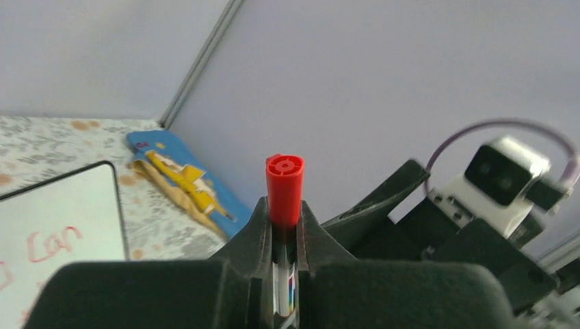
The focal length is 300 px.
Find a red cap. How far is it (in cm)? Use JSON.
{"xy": [284, 166], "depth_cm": 10.0}
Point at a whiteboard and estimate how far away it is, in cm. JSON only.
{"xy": [61, 223], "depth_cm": 38.3}
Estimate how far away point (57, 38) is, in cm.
60.1
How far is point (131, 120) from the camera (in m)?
0.903
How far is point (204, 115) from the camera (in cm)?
97.8
